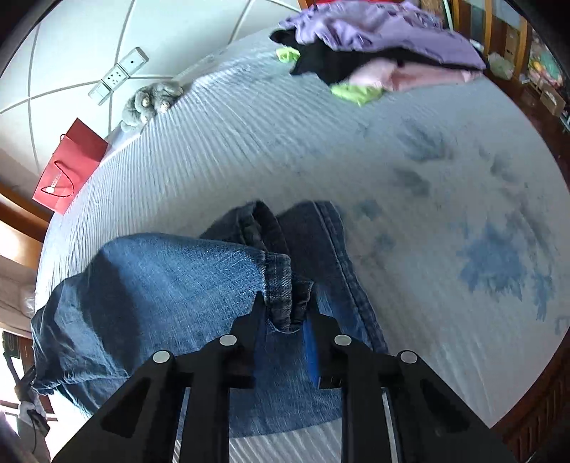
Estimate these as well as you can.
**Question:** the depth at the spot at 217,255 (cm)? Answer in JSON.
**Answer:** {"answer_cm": 12.4}

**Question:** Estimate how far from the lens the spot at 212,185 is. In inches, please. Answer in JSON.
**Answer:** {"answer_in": 7.8}

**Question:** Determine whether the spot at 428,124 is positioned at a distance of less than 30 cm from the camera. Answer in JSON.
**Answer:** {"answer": true}

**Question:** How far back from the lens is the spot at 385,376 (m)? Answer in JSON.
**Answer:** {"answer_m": 0.062}

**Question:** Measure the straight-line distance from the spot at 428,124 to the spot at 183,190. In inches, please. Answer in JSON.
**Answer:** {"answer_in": 10.0}

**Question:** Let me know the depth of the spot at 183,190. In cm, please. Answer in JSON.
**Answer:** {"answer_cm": 21.0}

